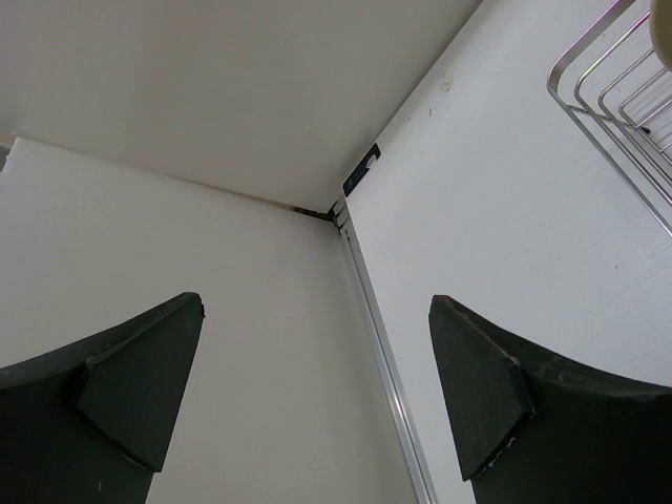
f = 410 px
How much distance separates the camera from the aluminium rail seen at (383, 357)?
About 65.4 cm.
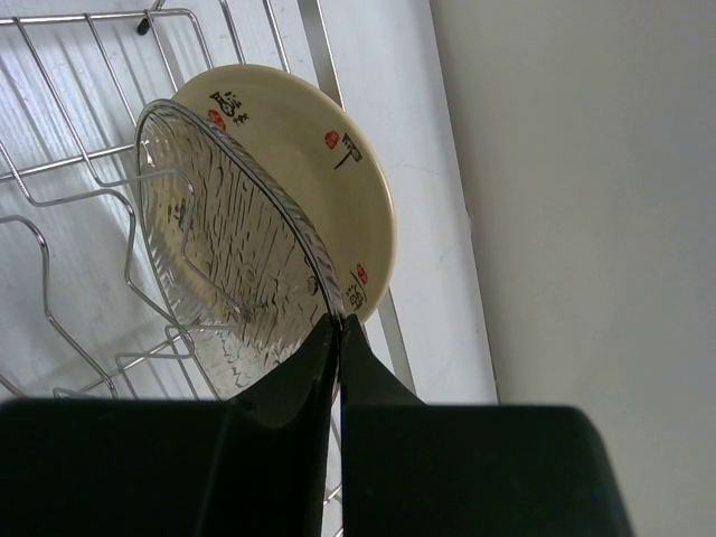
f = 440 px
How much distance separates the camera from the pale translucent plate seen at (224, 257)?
About 17.5 cm.
